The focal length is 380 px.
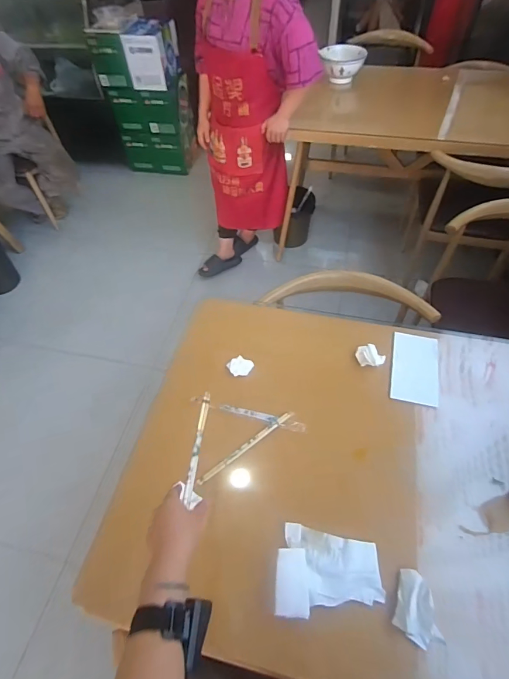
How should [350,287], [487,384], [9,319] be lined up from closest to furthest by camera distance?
[350,287] → [487,384] → [9,319]

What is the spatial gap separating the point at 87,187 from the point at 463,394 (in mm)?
2352

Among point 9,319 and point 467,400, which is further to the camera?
point 9,319

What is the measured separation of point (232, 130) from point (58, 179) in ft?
3.674

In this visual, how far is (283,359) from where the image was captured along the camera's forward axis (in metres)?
0.852

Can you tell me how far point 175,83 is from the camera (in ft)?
7.049

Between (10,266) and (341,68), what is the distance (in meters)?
1.861

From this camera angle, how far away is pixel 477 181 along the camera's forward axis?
4.310 ft

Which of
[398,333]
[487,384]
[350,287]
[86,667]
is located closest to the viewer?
[398,333]

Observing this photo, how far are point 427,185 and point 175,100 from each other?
1.489m

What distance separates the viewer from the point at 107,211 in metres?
2.321

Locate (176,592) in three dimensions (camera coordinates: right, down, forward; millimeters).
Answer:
(-92, 301, 453)

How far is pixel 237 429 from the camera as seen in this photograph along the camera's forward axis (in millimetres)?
770

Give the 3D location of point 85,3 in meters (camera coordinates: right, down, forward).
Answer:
(-0.872, -1.735, 1.961)

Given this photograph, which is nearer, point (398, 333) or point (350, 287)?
point (398, 333)

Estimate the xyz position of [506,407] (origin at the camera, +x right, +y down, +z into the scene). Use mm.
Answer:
(1017, 273, 1534)

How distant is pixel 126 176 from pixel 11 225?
69.3 cm

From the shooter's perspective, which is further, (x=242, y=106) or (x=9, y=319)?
(x=9, y=319)

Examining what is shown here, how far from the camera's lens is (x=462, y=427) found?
180.9cm

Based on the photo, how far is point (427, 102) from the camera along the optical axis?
2.184 m

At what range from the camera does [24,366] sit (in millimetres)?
1965

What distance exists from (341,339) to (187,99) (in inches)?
83.05

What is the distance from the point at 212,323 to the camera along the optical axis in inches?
33.33
